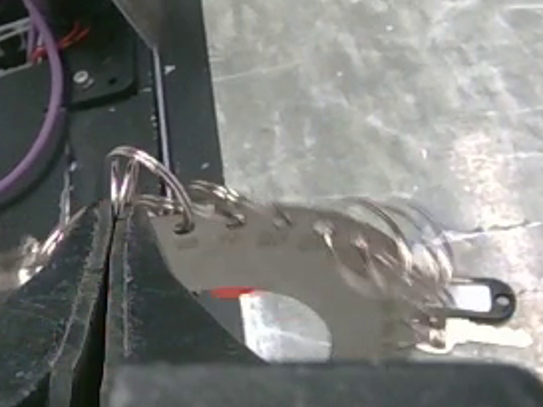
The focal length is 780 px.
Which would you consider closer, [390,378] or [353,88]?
[390,378]

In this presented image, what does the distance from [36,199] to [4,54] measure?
5.38 inches

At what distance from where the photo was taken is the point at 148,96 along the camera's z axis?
51.9cm

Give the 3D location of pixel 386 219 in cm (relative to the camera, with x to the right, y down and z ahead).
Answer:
(6.1, 0.8, 44.4)

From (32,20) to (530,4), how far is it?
33.6cm

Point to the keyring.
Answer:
[327, 249]

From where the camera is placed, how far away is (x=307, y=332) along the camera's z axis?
42.4cm

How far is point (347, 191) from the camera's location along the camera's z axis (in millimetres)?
457

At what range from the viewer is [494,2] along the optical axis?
0.496 meters

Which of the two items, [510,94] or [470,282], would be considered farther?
[510,94]

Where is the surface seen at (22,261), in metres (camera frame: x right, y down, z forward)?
(-0.154, 0.036, 0.475)

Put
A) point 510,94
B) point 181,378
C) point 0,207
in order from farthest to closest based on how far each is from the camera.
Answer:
point 0,207
point 510,94
point 181,378

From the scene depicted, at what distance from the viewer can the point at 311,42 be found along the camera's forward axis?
0.513 m

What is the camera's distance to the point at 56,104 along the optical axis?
51.4 centimetres

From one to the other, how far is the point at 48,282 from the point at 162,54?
0.452 meters

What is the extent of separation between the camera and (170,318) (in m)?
0.091

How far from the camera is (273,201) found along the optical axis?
18.26 inches

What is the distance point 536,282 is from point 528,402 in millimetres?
395
